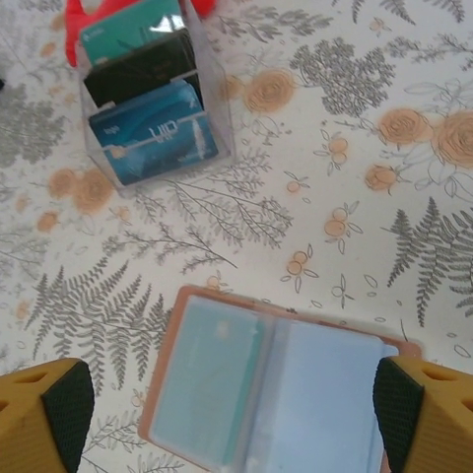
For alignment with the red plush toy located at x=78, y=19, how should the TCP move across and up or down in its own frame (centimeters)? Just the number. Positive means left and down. +14.8, -9.5
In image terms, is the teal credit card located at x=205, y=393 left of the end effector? Yep.
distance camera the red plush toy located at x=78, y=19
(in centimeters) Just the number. 36.9
